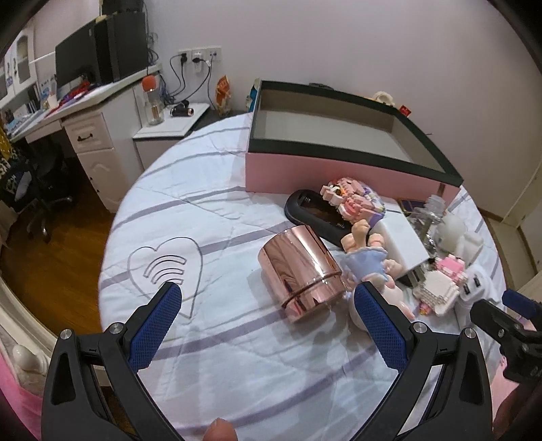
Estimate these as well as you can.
**Question:** Wider than 0.02 metres? I mean the rose-gold can. (Y/N)
**Answer:** Y

**Question:** How far back from the lens is the rose-gold can?
**Answer:** 0.119 metres

